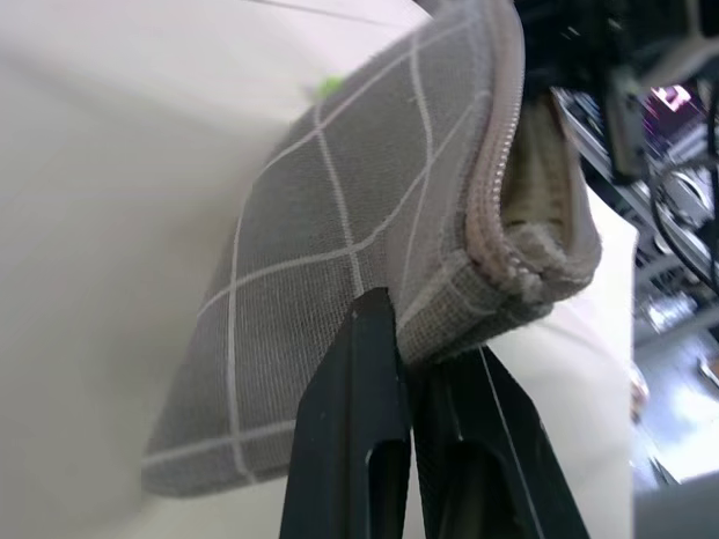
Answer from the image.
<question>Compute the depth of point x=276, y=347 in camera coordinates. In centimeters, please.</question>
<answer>11.1</answer>
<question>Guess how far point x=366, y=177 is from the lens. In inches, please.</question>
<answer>4.9</answer>
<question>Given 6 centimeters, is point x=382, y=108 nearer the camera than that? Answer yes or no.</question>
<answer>no</answer>
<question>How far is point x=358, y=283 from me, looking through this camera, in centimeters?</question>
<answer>10.8</answer>
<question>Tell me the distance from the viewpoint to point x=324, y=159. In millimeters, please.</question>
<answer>140</answer>
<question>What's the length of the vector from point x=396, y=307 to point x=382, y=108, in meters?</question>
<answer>0.077</answer>
